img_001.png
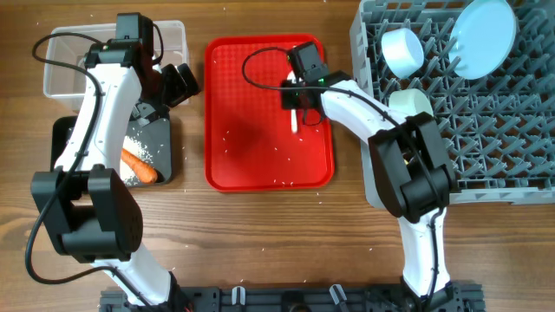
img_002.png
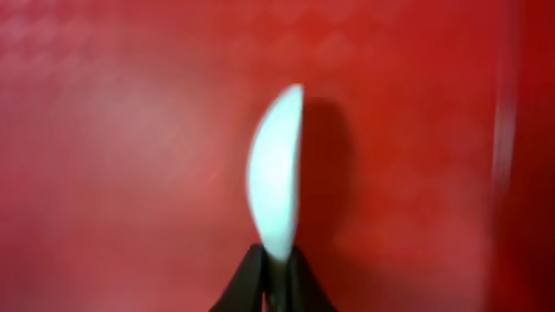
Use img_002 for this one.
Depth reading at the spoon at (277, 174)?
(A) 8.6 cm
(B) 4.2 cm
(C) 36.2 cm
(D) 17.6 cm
A

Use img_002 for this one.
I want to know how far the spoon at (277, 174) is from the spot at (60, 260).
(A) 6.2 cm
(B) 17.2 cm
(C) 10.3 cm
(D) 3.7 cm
C

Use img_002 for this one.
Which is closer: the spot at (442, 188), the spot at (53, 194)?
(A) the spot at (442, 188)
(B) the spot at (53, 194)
A

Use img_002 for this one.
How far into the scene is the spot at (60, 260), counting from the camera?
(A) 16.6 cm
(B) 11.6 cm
B

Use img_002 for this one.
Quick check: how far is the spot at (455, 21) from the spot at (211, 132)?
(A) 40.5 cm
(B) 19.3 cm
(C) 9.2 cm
C

